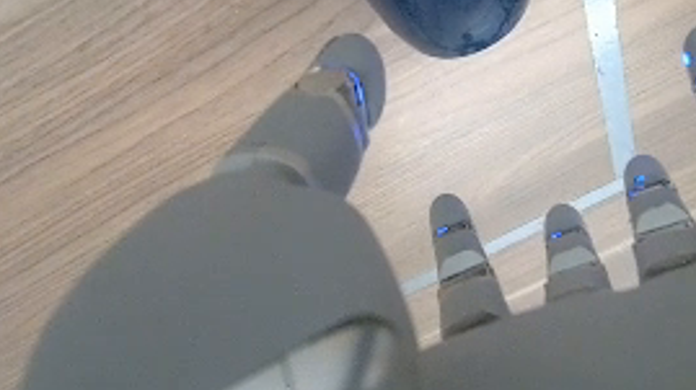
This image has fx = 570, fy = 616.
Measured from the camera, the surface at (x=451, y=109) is 36.7 cm away.
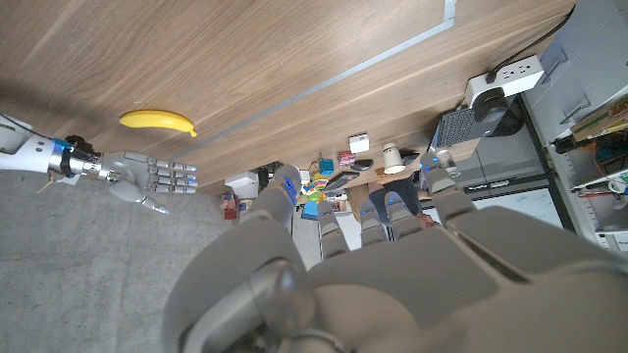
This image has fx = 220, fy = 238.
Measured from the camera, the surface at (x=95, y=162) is 47.3 cm away.
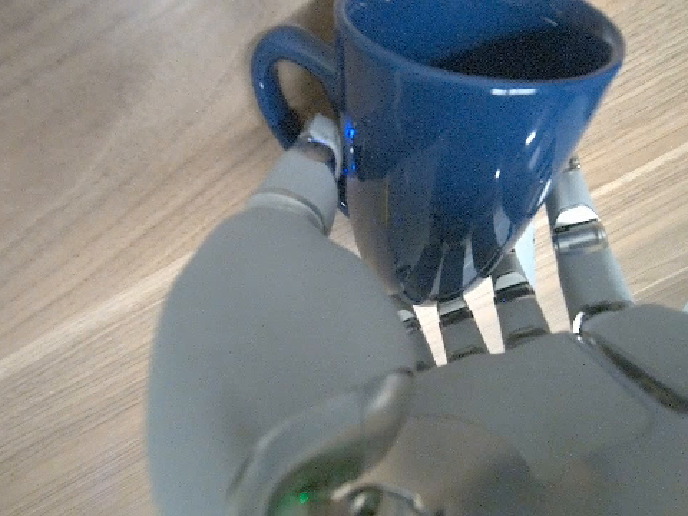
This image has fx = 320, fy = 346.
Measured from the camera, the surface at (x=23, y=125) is 14.3 cm away.
